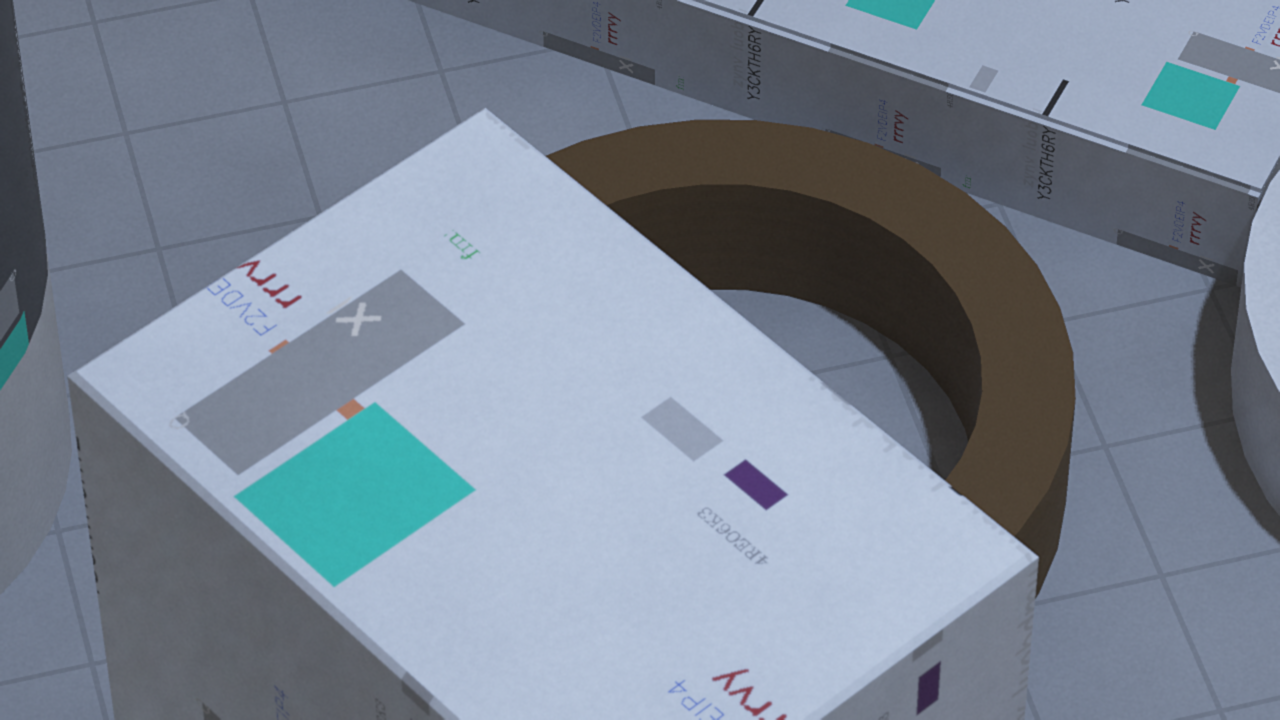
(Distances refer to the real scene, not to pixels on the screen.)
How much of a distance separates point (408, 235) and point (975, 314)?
0.19 meters

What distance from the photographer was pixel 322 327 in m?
0.57

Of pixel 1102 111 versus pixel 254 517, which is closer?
pixel 254 517

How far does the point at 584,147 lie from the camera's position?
773mm

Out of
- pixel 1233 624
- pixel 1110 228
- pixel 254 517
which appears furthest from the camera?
pixel 1110 228

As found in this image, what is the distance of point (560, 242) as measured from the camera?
1.902 ft

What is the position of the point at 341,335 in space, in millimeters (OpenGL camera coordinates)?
(-34, 3, -570)

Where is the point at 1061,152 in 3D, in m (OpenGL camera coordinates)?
(0.065, 0.032, -0.783)

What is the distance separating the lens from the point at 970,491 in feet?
2.39

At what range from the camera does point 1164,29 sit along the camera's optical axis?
79.2cm

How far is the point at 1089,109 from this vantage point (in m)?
0.78

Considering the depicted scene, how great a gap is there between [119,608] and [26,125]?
13.4 centimetres

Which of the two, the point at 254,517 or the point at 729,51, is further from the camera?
the point at 729,51

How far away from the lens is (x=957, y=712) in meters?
0.56

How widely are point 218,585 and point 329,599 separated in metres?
0.03

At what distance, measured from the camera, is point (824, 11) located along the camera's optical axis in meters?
0.80

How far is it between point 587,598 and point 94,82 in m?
0.29

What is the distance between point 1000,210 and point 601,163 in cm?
6.8

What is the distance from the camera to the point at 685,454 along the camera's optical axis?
1.833 ft

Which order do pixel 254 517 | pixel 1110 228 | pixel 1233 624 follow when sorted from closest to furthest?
pixel 254 517, pixel 1233 624, pixel 1110 228

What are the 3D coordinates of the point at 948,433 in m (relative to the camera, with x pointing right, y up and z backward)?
(0.047, -0.011, -0.767)

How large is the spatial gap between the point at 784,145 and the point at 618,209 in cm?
2.8
